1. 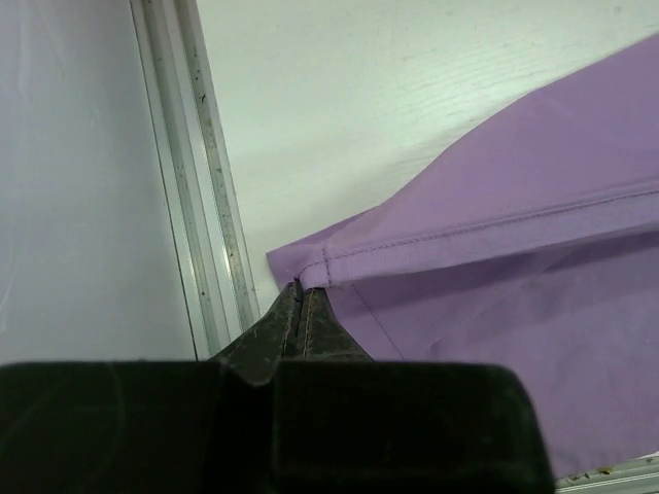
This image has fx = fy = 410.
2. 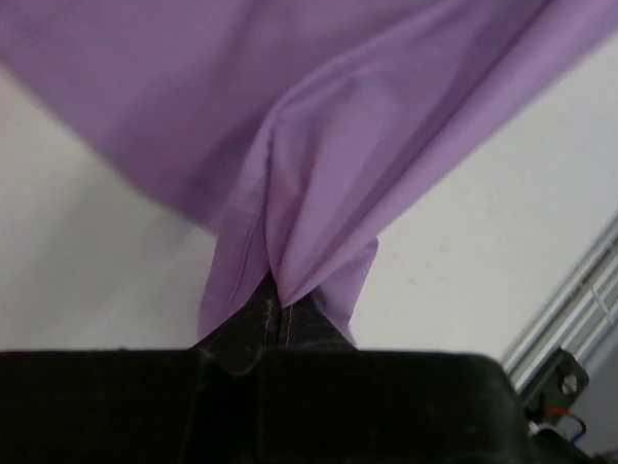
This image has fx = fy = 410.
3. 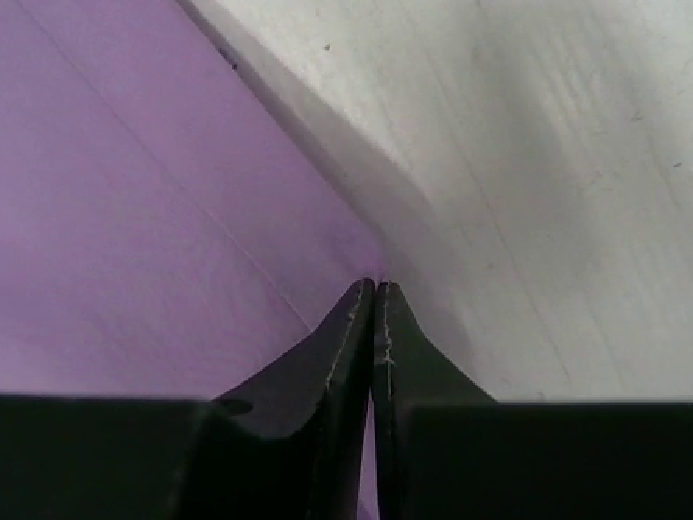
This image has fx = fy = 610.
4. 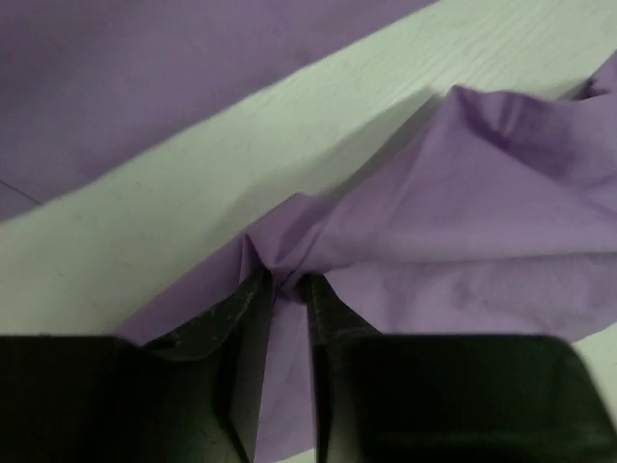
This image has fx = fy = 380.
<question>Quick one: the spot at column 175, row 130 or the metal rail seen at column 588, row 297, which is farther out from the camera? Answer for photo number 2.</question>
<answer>The metal rail seen at column 588, row 297</answer>
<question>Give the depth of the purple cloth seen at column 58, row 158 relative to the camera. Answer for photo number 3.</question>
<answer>17.8 centimetres</answer>
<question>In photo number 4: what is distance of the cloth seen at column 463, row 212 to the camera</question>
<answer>15.0 centimetres</answer>
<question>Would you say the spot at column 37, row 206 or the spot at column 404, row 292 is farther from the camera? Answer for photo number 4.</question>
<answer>The spot at column 404, row 292</answer>
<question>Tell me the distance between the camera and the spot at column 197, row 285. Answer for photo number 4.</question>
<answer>15.7 centimetres</answer>
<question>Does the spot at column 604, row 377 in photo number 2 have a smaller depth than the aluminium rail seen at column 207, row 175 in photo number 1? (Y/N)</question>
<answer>N</answer>
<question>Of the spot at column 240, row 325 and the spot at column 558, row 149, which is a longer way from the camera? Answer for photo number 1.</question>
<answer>The spot at column 240, row 325</answer>
